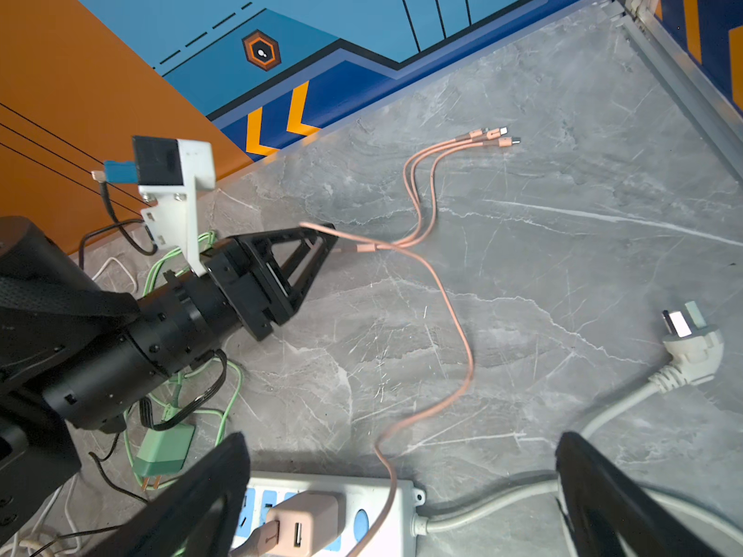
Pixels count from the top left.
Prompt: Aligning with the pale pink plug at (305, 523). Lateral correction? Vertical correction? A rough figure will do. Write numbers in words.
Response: seven centimetres to the left; fifteen centimetres down

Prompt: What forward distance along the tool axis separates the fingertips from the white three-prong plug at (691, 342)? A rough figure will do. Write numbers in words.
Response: eleven centimetres

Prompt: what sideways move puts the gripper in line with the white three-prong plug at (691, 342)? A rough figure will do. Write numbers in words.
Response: nineteen centimetres to the right

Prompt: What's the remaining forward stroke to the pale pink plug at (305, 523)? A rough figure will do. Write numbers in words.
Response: six centimetres

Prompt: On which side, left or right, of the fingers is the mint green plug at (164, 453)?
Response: left

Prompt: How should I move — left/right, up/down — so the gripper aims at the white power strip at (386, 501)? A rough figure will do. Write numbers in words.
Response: one centimetre to the left; seventeen centimetres down

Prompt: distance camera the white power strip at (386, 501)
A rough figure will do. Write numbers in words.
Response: twenty-four centimetres

